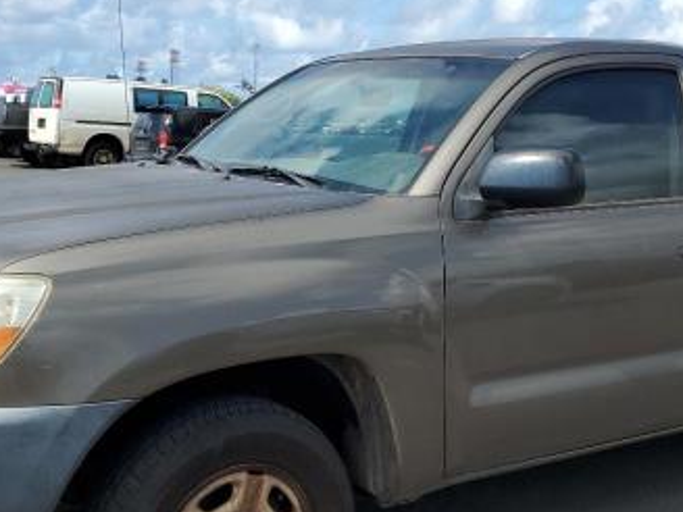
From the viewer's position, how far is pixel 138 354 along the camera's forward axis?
2.79 meters

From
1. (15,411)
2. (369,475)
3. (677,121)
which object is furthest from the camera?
(677,121)

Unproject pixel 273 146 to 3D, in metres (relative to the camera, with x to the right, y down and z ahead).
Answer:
(-0.25, -0.40, 4.08)

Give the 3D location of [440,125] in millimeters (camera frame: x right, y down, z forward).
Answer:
(319, -420, 3599)

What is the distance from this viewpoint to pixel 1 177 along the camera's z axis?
4.14 metres

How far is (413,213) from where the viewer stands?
3281mm

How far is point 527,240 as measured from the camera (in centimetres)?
345

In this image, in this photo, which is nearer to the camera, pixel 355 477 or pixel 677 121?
pixel 355 477

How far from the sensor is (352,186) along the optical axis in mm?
3531

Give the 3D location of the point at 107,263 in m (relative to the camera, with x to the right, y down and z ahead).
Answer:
(-0.58, 0.02, 2.82)

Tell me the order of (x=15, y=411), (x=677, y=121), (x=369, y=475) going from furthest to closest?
(x=677, y=121) → (x=369, y=475) → (x=15, y=411)

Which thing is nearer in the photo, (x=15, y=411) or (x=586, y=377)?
(x=15, y=411)

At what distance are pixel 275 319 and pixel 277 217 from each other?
32 cm

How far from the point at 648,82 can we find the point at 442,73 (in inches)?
31.1

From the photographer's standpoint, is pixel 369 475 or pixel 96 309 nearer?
pixel 96 309

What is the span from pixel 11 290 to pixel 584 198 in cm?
182

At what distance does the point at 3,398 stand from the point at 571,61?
2.20 metres

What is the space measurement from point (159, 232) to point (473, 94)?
123 centimetres

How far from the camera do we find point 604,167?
382cm

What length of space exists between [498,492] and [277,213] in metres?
1.90

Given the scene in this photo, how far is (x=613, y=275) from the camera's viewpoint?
3630 mm

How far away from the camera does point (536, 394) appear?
3501mm

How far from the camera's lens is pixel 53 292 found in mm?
2732
